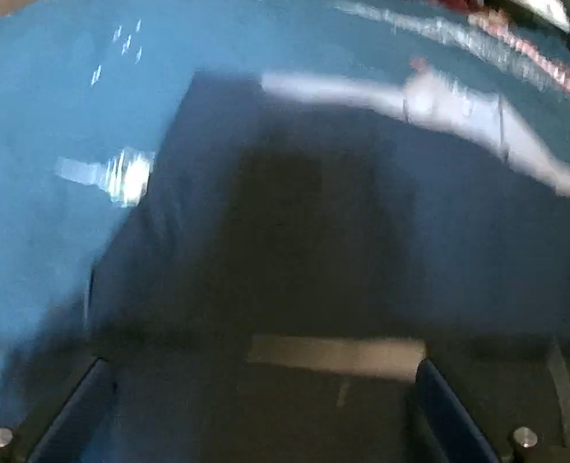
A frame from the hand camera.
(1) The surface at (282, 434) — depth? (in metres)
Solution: 0.098 metres
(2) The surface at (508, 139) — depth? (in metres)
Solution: 0.281 metres
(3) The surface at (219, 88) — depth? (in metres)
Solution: 0.243 metres
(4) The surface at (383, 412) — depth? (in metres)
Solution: 0.106 metres
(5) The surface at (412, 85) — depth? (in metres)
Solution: 0.307 metres
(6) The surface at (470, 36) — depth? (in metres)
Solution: 0.602 metres
